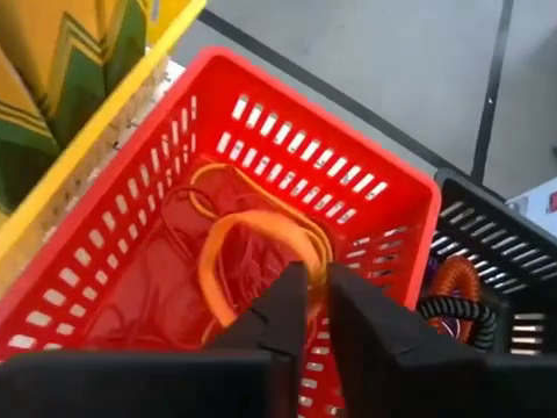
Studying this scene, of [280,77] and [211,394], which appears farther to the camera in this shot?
[280,77]

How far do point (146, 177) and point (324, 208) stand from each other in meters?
0.088

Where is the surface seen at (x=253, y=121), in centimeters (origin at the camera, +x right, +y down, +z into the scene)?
(-1.1, -4.0, 17.1)

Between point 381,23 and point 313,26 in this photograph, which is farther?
point 381,23

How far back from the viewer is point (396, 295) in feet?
0.459

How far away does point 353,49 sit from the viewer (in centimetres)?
166.0

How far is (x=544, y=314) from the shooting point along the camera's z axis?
0.642 feet

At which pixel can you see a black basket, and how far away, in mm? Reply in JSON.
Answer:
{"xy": [521, 289], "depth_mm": 205}

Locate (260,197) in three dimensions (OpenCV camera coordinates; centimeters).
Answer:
(-0.9, -0.6, 19.0)

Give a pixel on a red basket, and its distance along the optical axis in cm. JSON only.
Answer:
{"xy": [138, 221], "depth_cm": 15.3}

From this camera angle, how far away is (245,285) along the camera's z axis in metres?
0.173

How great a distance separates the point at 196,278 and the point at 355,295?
0.336ft

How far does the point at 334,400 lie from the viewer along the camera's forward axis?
0.447ft

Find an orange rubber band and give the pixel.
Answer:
[237,232]

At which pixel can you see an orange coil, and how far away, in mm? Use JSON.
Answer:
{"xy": [454, 285], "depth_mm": 193}

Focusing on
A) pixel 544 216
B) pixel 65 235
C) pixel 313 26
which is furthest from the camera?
pixel 313 26

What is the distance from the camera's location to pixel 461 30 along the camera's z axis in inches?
78.38

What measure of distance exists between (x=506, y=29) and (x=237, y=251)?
2.624 meters

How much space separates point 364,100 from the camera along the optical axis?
157.8 centimetres

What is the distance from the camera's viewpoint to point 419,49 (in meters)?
1.815

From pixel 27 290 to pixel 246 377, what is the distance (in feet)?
0.297
